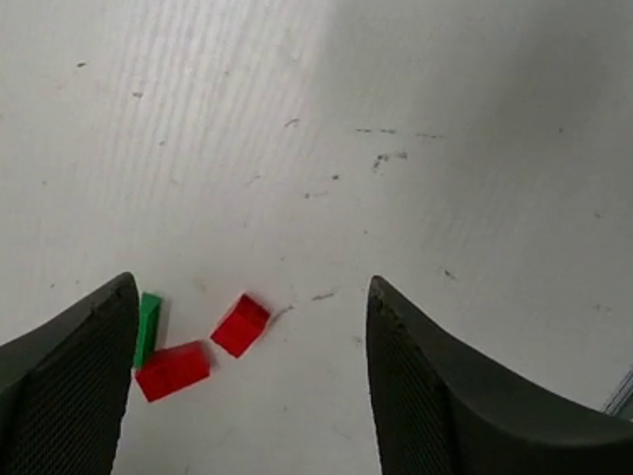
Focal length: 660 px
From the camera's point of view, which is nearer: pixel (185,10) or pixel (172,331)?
pixel (185,10)
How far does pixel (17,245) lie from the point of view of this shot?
0.309 metres
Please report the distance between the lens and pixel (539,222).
0.256 metres
